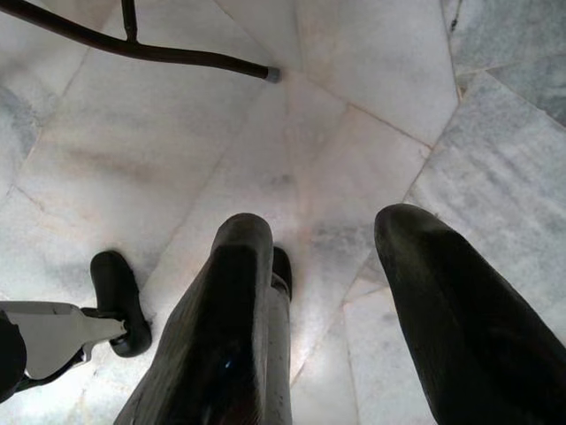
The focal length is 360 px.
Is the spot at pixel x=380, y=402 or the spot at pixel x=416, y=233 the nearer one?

The spot at pixel x=416, y=233.

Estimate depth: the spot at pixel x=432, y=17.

0.627 meters.

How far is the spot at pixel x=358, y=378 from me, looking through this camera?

0.623 meters.

